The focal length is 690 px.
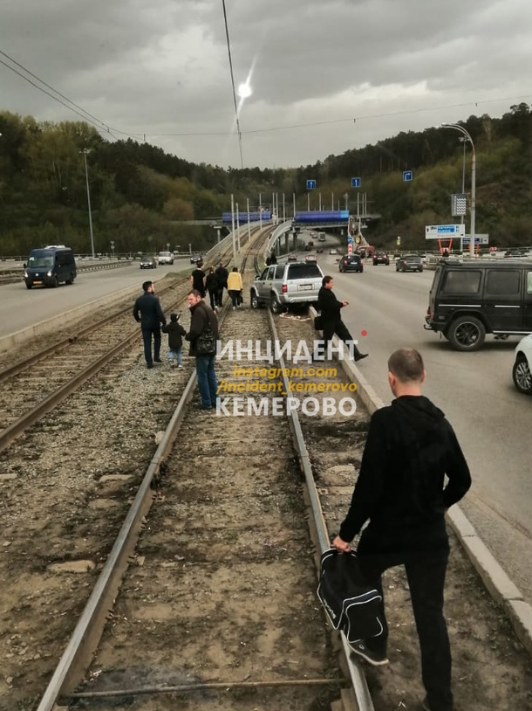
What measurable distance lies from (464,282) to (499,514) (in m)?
10.0

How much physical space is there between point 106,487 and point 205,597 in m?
2.78

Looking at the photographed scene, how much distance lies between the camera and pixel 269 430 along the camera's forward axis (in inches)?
382

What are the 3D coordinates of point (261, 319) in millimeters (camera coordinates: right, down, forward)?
(-162, -1265, 24359)

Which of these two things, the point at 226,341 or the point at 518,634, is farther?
the point at 226,341

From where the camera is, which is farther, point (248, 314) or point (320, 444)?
point (248, 314)

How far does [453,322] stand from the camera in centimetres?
1543

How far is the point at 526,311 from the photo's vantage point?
597 inches

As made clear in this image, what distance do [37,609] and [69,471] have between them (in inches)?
128

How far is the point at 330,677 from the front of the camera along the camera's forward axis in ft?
12.9

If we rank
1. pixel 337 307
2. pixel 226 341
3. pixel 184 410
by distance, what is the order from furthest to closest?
1. pixel 226 341
2. pixel 337 307
3. pixel 184 410

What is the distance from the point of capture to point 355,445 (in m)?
8.80

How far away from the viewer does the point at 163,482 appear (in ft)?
24.6

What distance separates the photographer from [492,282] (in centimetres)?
1533

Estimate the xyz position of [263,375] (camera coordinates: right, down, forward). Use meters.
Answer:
(-0.04, 0.40, 13.99)

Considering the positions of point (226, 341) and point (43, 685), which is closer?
point (43, 685)

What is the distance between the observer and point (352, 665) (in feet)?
12.6

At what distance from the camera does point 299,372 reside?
550 inches

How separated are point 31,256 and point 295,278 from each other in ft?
85.4

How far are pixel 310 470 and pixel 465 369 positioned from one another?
6.95 metres

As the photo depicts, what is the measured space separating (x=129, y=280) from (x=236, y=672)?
157 feet

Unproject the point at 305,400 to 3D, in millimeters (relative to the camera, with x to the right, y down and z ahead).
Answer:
(662, 748, 11468)

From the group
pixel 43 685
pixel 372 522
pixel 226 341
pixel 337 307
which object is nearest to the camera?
pixel 372 522
